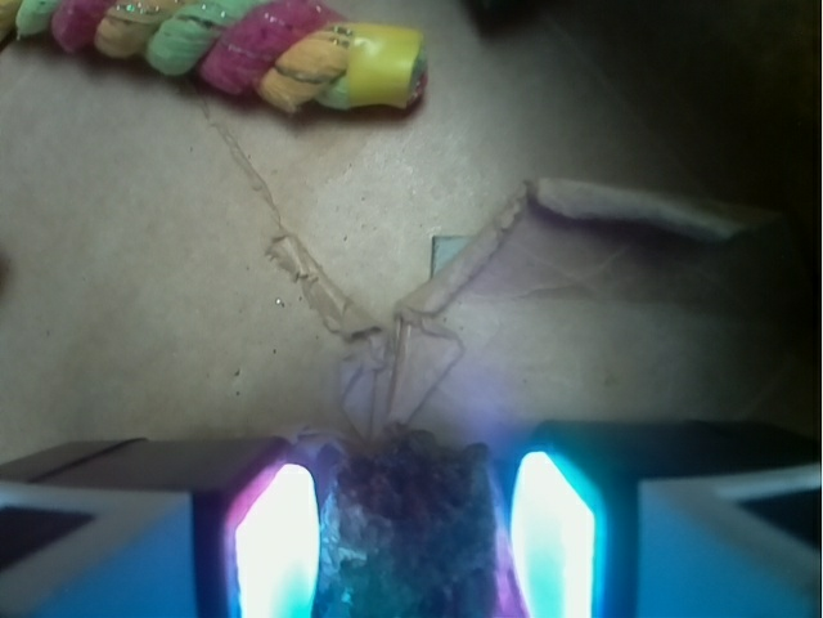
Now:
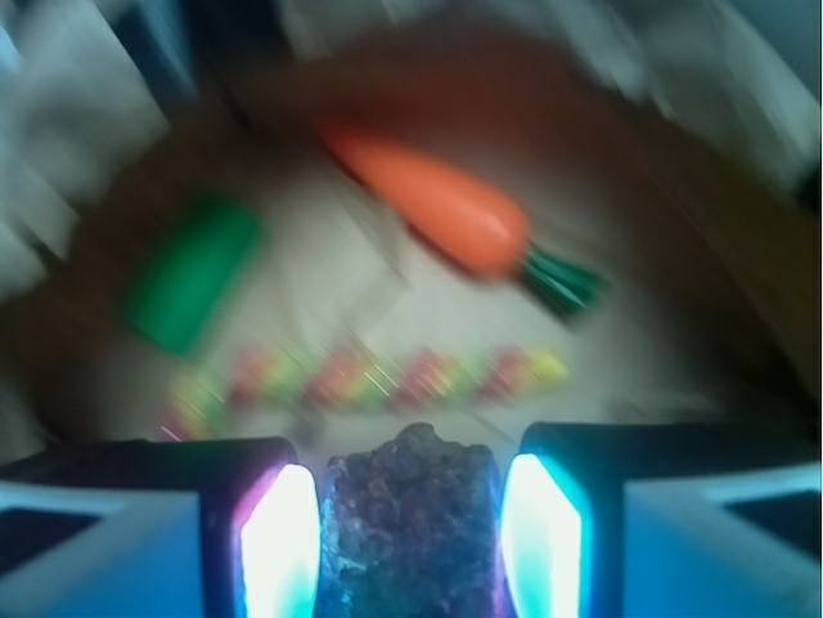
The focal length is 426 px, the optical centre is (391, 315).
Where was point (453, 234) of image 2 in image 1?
out of view
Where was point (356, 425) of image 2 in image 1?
[71, 146]
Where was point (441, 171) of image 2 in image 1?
out of view
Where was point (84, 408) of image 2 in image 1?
out of view
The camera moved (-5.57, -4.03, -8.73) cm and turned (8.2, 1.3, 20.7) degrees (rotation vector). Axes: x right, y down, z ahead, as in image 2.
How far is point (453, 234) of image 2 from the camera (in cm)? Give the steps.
Same point in image 1: out of view, so can't triangulate
Depth by eye ≈ 16.4 cm
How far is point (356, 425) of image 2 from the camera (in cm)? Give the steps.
Same point in image 1: (71, 146)
Lens distortion: too large to triangulate
Depth by eye ≈ 16.5 cm
